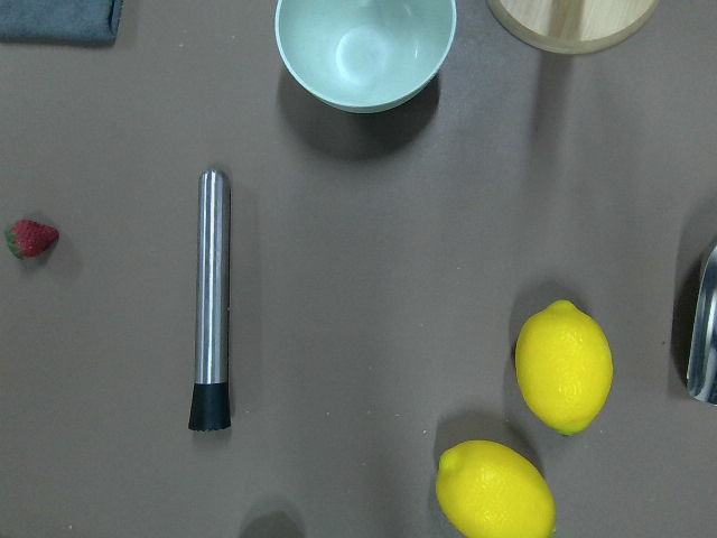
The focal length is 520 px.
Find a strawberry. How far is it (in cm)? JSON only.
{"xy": [30, 238], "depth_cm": 42.2}
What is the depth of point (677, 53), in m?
0.417
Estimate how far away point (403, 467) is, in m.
0.405
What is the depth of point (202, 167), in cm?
44.1
